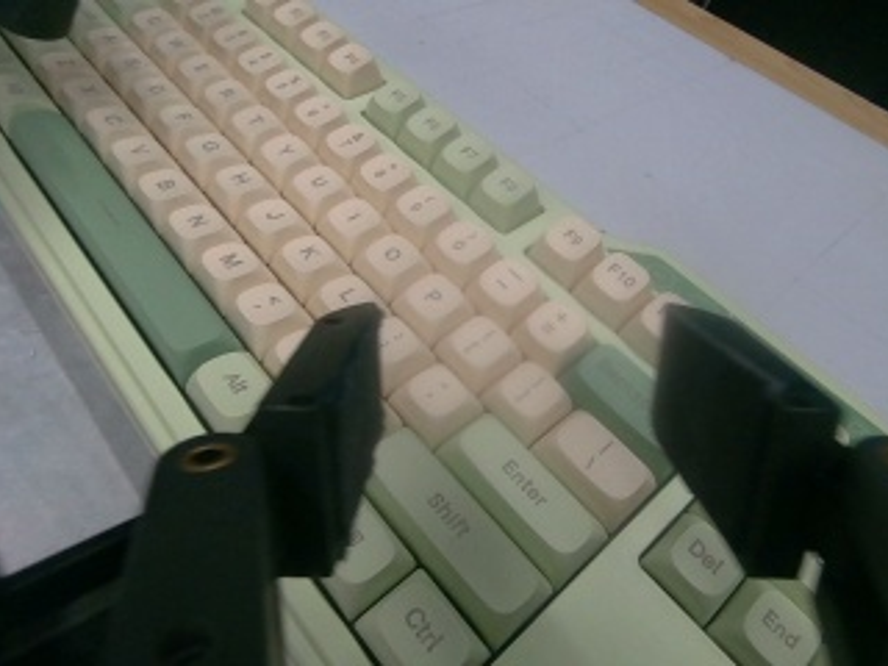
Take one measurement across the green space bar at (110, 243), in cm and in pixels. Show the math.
Real size ≈ 1.7 cm
Endpoints: (92, 257), (144, 220)
Size in the image = √((144 - 92)² + (257 - 220)²) = 64 px
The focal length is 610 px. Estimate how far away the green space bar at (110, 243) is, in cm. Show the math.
Depth = focal length · real size / size in the image = 610 · 1.7 / 64 = 16.2 cm
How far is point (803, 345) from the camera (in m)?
0.227
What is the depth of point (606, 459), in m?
0.144
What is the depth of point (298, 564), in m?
0.075
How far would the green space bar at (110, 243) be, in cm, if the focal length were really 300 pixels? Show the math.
Depth = focal length · real size / size in the image = 300 · 1.7 / 64 = 8.0 cm
